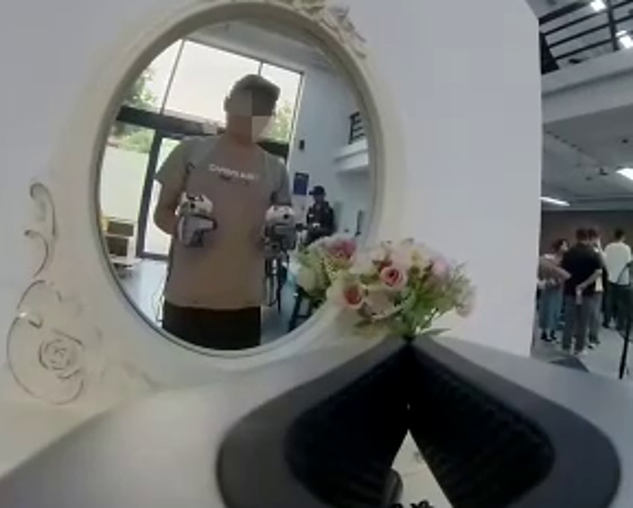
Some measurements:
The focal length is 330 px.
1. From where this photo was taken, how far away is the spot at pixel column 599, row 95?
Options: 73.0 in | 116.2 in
73.0 in
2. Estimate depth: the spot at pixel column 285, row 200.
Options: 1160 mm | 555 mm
555 mm
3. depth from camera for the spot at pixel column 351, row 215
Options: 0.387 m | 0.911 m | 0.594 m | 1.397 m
0.594 m
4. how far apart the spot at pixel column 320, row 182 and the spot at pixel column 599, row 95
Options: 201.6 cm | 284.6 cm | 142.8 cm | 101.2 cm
284.6 cm
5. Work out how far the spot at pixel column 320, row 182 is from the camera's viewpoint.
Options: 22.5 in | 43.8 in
22.5 in
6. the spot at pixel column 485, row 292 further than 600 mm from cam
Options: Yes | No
Yes
